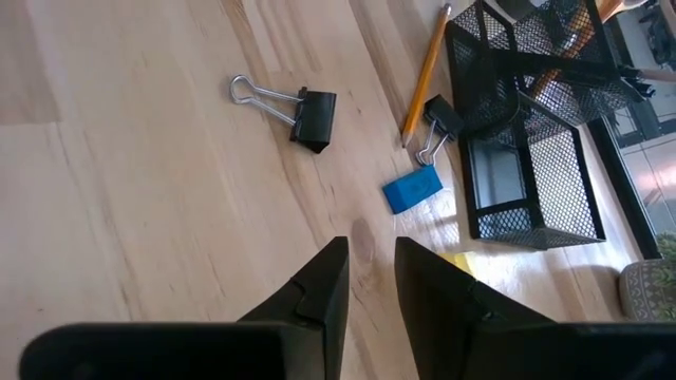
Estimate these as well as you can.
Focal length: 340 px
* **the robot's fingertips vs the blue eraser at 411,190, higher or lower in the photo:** lower
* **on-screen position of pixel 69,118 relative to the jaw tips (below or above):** above
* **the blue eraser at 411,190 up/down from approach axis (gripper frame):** 2.1 cm down
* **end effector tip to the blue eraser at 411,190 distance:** 11.7 cm
